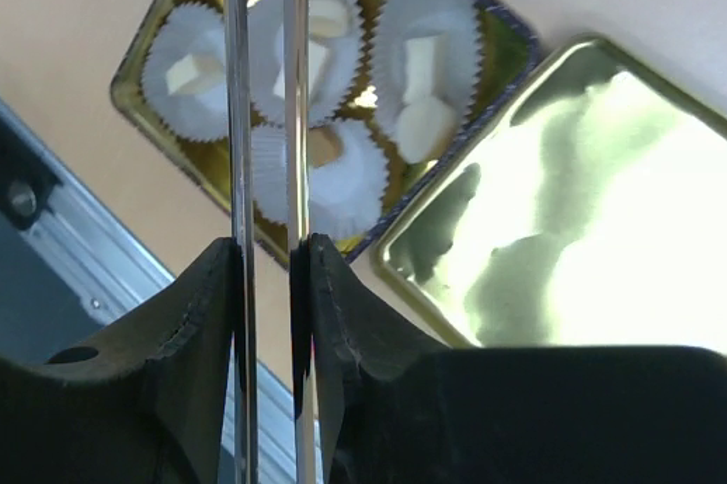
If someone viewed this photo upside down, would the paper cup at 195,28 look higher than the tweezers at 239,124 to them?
No.
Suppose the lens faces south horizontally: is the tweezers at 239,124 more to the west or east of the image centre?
East.
